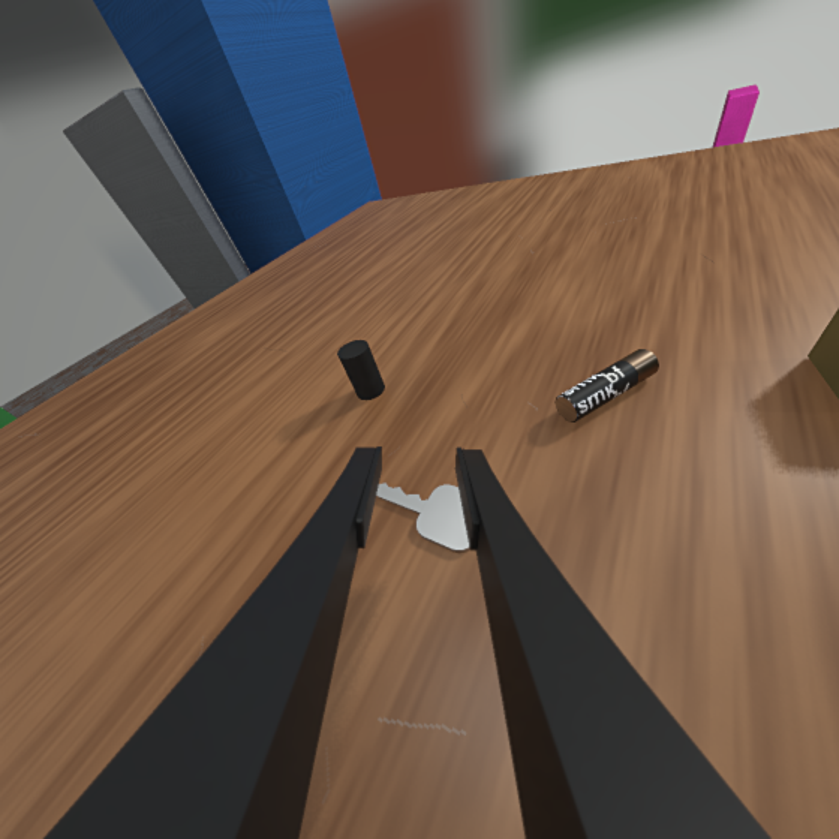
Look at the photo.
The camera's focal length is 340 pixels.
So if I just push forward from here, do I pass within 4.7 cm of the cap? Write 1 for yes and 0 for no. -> 1
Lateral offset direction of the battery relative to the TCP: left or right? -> right
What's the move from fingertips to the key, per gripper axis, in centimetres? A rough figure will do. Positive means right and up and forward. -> 1, -3, 1
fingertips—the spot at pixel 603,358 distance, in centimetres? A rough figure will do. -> 13
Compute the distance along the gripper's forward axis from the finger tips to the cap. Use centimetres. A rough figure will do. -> 9
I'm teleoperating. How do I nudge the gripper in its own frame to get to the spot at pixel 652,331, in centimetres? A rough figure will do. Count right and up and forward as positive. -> 13, 3, 9
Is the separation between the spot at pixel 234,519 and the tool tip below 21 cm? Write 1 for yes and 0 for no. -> 1
